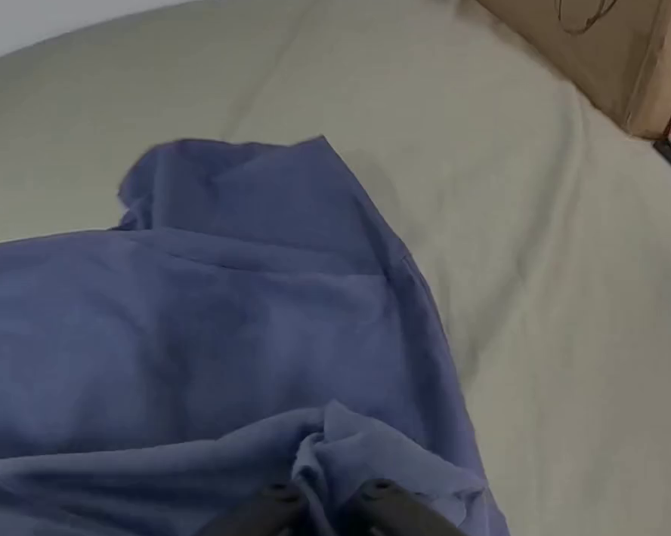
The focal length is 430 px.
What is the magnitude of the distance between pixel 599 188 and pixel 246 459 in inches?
12.02

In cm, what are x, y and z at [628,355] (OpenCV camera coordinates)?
(16.0, 4.6, 19.6)

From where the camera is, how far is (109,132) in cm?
36.0

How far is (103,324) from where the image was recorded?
0.20 metres

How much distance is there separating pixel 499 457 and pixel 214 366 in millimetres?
135

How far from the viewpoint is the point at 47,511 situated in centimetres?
13.9

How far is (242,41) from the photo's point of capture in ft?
1.64

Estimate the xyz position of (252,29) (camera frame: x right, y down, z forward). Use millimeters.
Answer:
(-114, -334, 534)

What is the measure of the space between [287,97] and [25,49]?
0.75 metres

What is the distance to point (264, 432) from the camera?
6.14 inches

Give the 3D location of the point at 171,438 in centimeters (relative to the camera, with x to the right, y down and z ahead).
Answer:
(-7.0, 7.2, 16.5)

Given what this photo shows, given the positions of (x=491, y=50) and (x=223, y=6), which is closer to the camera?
(x=491, y=50)

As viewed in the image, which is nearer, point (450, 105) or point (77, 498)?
point (77, 498)

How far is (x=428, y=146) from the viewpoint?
1.040 feet

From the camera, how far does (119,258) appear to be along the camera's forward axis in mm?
222

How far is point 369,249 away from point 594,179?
0.21 metres

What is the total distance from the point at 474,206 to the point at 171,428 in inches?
8.72

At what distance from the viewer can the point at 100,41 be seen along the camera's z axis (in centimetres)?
59.2

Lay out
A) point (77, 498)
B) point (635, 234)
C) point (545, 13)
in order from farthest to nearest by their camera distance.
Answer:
point (545, 13), point (635, 234), point (77, 498)

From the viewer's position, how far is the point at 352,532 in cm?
8.2

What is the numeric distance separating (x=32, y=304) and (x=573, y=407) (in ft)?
0.98

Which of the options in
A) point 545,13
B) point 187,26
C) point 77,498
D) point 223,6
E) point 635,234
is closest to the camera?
point 77,498

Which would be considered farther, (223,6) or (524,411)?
(223,6)
